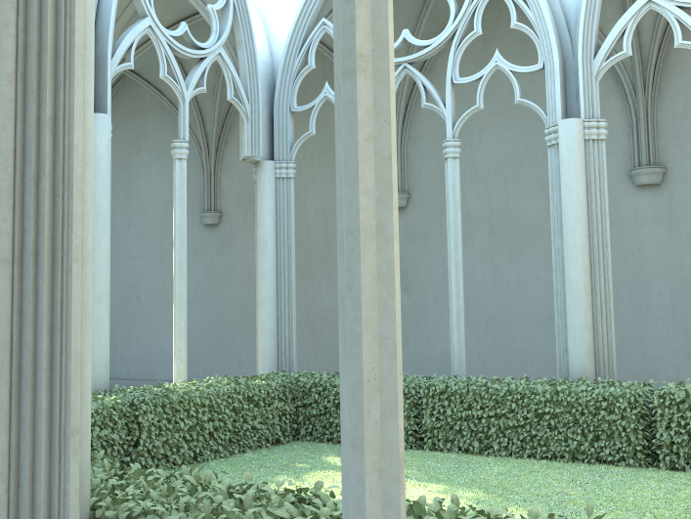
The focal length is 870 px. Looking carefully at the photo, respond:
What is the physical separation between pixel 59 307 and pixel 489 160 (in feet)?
43.6

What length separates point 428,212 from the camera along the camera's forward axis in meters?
16.5

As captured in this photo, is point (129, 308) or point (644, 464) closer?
point (644, 464)

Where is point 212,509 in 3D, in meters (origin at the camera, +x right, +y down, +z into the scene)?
(-0.59, 1.10, 3.84)

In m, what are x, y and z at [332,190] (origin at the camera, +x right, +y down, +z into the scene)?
(-0.26, -1.42, 17.63)

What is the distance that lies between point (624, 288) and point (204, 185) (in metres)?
9.14

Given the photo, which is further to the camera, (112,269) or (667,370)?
(112,269)

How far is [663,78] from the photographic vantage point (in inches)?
571

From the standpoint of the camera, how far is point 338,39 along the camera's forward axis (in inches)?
109

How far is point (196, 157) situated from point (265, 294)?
755cm

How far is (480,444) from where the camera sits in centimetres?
1034

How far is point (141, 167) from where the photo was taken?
2037cm

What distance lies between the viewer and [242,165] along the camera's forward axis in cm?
1883

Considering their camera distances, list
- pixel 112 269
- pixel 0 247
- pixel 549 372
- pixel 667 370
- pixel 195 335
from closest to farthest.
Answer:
pixel 0 247 < pixel 667 370 < pixel 549 372 < pixel 195 335 < pixel 112 269

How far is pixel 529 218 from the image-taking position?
51.0 feet

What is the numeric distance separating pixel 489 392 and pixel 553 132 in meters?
3.36

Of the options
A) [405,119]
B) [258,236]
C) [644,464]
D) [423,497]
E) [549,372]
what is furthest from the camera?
[405,119]

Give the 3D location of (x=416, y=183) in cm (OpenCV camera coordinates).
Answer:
(136, -146, 1668)

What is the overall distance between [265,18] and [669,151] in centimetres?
701

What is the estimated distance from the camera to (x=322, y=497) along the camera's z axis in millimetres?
3968

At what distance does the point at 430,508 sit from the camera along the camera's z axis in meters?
3.51

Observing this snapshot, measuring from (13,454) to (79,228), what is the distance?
907mm

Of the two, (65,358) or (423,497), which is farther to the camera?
(423,497)
